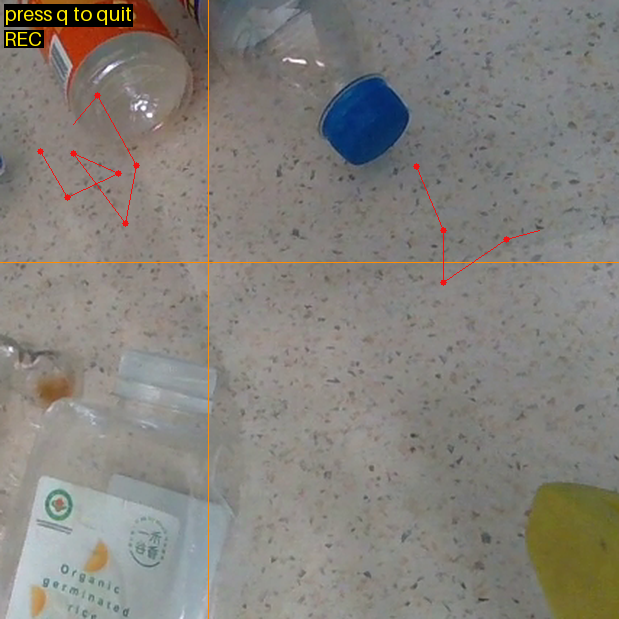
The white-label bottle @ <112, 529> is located 127 millimeters from the end effector's fingertips.
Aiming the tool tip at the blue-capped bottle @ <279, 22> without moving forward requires 14 millimeters to the right and 73 millimeters up.
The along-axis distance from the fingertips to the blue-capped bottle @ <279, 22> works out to 180 millimeters.
